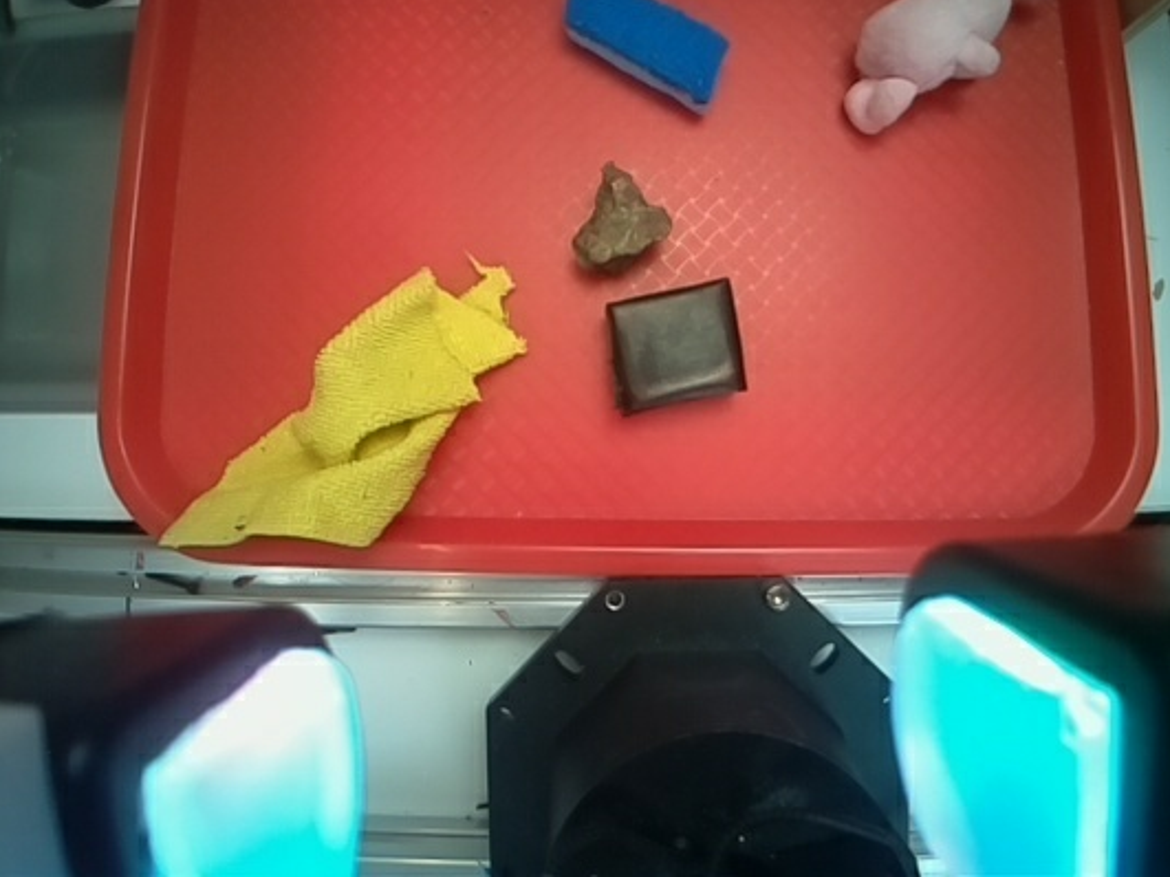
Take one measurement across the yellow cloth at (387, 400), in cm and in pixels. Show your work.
Actual size ≈ 13.4 cm
Opposite edges: (270, 537), (502, 268)
Apparent size = √((502 − 270)² + (537 − 268)²) = 355 px
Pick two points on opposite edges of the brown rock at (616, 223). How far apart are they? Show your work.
Actual size ≈ 2.9 cm
Opposite edges: (590, 213), (659, 242)
Apparent size = √((659 − 590)² + (242 − 213)²) = 75 px
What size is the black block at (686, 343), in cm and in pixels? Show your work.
Actual size ≈ 4.9 cm
Opposite edges: (612, 358), (738, 334)
Apparent size = √((738 − 612)² + (358 − 334)²) = 128 px
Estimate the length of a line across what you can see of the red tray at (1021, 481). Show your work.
Actual size ≈ 41.8 cm
Opposite edges: (117, 204), (1138, 204)
Apparent size = 1138 − 117 = 1021 px
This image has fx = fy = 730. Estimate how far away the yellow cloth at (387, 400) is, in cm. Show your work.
Distance from the camera = focal length × actual size / apparent size = 730 × 13.4 / 355 = 27.6 cm
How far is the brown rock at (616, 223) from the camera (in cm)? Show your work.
Distance from the camera = focal length × actual size / apparent size = 730 × 2.9 / 75 = 28.2 cm
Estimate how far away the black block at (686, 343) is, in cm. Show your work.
Distance from the camera = focal length × actual size / apparent size = 730 × 4.9 / 128 = 27.9 cm
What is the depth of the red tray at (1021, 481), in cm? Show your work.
Distance from the camera = focal length × actual size / apparent size = 730 × 41.8 / 1021 = 29.9 cm
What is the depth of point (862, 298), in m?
0.30
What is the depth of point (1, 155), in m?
0.30
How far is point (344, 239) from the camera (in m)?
0.30
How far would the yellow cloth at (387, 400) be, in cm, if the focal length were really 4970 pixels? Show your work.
Distance from the camera = focal length × actual size / apparent size = 4970 × 13.4 / 355 = 187.6 cm
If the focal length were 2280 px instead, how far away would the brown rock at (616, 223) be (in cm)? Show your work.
Distance from the camera = focal length × actual size / apparent size = 2280 × 2.9 / 75 = 88.2 cm
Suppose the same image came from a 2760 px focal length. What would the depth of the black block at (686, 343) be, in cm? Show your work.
Distance from the camera = focal length × actual size / apparent size = 2760 × 4.9 / 128 = 105.7 cm
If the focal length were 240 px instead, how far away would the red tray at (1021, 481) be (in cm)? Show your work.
Distance from the camera = focal length × actual size / apparent size = 240 × 41.8 / 1021 = 9.8 cm
